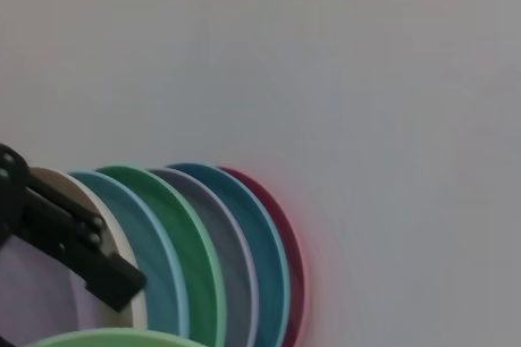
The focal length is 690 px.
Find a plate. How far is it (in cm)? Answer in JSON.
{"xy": [186, 229], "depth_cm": 44.6}
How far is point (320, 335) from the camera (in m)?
0.525
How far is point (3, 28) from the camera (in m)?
0.736
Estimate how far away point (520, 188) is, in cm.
40.4
